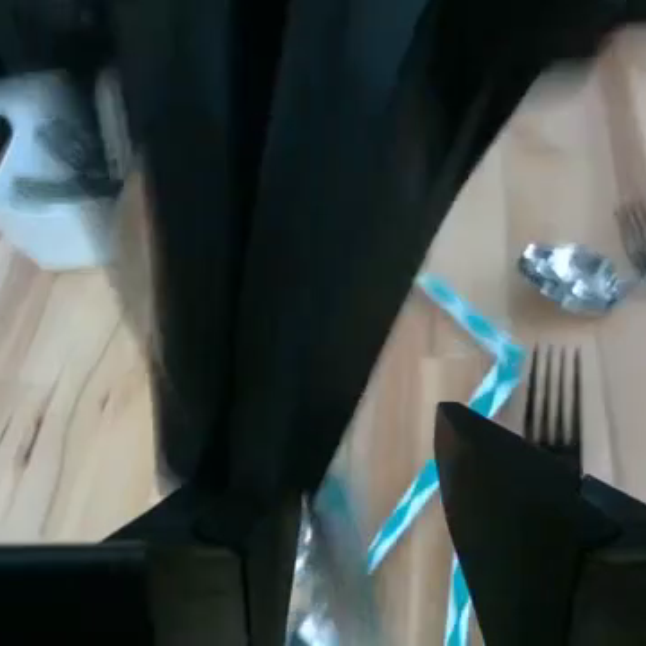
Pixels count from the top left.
To back off from the spoon at (567, 270), should the gripper slide right or left?
Left.
Does a 6 inches forward stroke of the gripper leave the fingertips short of the spoon at (567, 270)? Write 1 for yes and 0 for no.
1
